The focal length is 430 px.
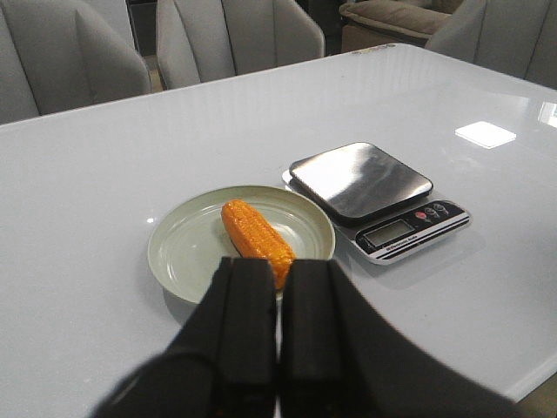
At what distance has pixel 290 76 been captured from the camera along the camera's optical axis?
953 millimetres

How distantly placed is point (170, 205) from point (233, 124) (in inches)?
9.79

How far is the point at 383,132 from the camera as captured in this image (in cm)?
71.2

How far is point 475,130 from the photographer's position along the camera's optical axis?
0.709 metres

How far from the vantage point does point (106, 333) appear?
1.282 feet

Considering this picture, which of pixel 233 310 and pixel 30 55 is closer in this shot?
pixel 233 310

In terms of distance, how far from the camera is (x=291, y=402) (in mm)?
78

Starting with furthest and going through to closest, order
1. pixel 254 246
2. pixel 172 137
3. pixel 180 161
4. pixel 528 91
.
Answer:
pixel 528 91 > pixel 172 137 > pixel 180 161 > pixel 254 246

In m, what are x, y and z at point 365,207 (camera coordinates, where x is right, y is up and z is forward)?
(0.096, -0.020, 0.477)

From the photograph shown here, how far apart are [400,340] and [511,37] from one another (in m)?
1.241

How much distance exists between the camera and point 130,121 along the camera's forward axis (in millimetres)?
774

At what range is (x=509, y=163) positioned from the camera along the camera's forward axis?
0.621 m

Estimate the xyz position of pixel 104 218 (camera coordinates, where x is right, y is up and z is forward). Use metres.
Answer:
(-0.218, -0.036, 0.536)

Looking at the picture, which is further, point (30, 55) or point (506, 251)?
point (30, 55)

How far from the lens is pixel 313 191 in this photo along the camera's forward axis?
50.5 cm

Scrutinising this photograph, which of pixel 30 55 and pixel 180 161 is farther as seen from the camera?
pixel 30 55

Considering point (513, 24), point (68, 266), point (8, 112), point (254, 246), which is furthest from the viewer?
point (513, 24)

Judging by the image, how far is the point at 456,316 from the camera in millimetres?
398

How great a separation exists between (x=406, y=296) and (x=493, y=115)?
48.1 centimetres

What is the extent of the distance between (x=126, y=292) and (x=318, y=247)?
0.659 feet

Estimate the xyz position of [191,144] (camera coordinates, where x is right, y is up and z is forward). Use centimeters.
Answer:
(-14.4, 7.3, 69.5)

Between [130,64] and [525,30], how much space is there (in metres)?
0.978

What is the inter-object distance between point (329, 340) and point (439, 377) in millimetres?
23
